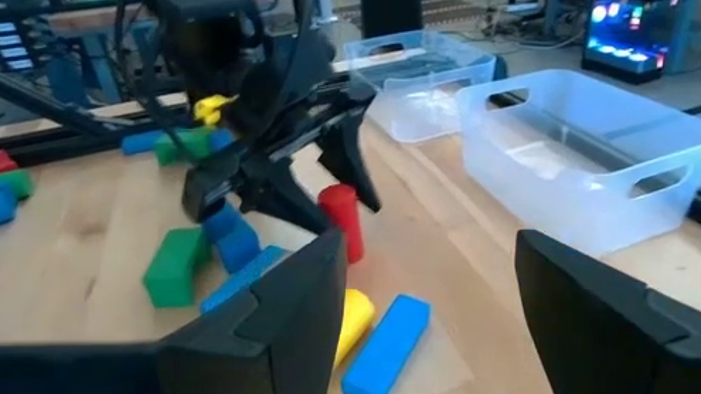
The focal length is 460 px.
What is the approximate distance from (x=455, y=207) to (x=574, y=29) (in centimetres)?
385.8

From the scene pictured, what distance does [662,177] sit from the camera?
1.095 feet

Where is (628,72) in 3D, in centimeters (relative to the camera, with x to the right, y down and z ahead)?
(191.2, -85.2, 298.3)

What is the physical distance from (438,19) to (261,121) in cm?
464.5

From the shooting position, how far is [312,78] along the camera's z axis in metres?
0.315

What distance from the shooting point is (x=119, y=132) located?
619mm

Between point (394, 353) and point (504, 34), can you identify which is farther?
point (504, 34)

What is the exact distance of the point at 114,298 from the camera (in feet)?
1.231

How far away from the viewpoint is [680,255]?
334 millimetres

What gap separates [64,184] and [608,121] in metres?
0.601

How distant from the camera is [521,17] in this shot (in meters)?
3.928

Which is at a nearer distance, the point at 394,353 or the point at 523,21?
the point at 394,353

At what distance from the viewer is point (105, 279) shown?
1.298 ft

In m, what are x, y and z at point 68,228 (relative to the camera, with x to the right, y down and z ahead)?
(-0.276, 0.031, 0.472)

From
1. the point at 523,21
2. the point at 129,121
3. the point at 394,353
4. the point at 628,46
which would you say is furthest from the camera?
the point at 523,21

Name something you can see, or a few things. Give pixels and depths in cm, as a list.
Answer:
- glowing screen [629,20]: 294.4 cm

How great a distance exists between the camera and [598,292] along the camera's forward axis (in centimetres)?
7.3

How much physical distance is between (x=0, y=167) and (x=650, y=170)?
65.9 cm
